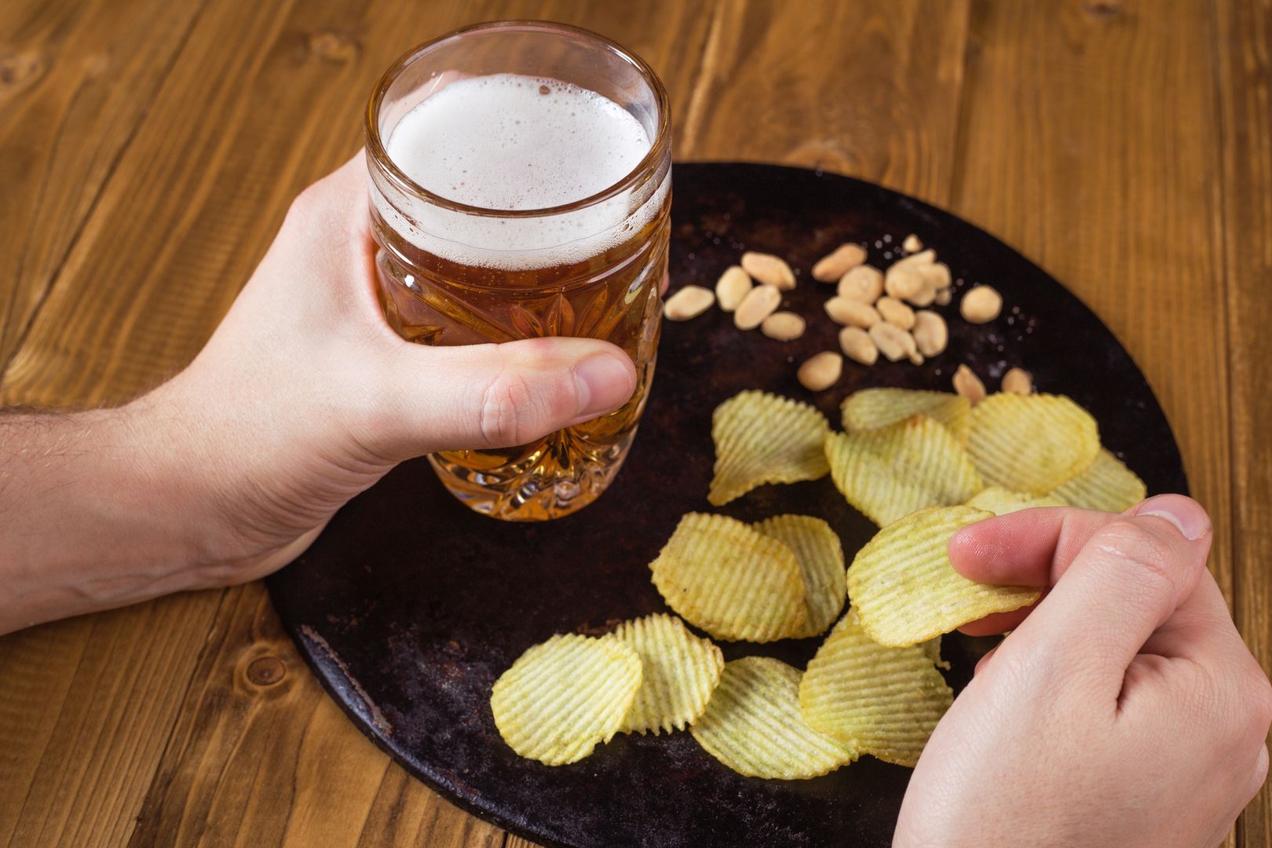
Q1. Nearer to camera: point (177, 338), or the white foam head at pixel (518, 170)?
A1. The white foam head at pixel (518, 170) is in front.

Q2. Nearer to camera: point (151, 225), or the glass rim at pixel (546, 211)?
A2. The glass rim at pixel (546, 211) is in front.

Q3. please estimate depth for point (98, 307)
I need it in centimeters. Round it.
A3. That's 63 centimeters.

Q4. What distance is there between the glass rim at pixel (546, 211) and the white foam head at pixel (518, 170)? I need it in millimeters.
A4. It's about 37 millimeters.

